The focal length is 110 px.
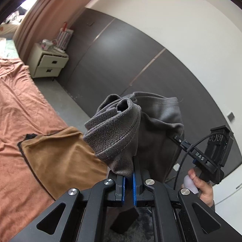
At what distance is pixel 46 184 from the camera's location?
0.23 meters

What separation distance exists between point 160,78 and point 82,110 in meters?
0.93

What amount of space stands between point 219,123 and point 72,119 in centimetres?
154.2

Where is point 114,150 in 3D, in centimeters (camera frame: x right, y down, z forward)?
(-0.6, 2.5, 9.3)

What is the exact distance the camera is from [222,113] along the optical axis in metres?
0.85

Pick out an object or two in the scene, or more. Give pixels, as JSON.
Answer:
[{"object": "thin black cable", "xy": [182, 163]}]

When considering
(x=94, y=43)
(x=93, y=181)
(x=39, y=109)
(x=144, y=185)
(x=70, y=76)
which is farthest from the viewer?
(x=70, y=76)

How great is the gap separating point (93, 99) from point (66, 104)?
1.039 ft

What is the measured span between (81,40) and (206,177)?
5.139ft

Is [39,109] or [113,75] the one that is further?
[113,75]

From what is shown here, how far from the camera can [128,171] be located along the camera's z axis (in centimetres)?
9.1

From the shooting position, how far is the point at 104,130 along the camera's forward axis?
0.301 ft

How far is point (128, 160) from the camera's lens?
97 millimetres

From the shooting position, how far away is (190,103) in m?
0.94

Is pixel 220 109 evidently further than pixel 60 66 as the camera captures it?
No

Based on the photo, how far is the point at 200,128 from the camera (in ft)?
3.17

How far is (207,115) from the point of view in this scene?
91.1 centimetres

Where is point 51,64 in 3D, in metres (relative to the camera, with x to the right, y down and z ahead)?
(-0.791, -0.654, 1.014)
